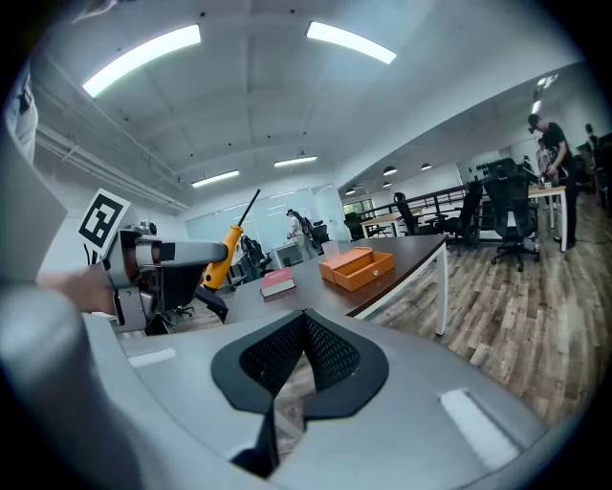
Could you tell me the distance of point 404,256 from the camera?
62.5 cm

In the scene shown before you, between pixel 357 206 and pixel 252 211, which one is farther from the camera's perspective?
pixel 357 206

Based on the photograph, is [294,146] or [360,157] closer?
[360,157]

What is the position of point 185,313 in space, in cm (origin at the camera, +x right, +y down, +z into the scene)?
(-270.9, 164.8, 249.9)

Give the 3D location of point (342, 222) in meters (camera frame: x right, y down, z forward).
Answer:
(1.344, -0.658, 5.215)

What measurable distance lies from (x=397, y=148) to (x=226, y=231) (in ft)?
16.367

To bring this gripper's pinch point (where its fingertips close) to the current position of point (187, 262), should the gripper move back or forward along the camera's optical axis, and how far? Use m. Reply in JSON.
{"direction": "forward", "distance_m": 0.027}

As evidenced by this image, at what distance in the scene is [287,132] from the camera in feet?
11.119

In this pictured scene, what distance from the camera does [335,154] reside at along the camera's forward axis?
4504 mm

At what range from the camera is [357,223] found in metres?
3.526

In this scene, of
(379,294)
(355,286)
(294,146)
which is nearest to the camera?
(379,294)

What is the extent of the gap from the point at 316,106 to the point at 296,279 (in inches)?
152.71

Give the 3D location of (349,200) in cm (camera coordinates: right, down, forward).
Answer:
(184.2, -170.1, 592.0)

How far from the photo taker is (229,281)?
145.83 inches

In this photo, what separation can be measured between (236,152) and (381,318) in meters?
4.596

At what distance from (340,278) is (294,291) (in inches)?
9.43

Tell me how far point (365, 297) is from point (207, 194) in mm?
5095

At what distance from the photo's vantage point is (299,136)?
12.056 feet

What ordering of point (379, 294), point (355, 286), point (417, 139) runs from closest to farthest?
point (379, 294) → point (355, 286) → point (417, 139)

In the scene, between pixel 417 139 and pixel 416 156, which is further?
pixel 416 156

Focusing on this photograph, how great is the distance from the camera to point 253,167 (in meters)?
4.269

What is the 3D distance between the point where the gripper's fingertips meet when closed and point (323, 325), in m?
0.032

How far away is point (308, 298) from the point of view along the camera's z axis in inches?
21.55

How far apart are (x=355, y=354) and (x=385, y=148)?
12.464 feet

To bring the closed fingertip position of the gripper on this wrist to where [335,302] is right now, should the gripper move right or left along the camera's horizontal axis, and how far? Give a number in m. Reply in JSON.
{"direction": "right", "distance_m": 0.103}

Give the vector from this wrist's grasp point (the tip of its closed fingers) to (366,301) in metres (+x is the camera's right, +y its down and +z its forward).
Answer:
(0.191, 0.135, 0.297)

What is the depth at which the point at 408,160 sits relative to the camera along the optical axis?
12.733ft
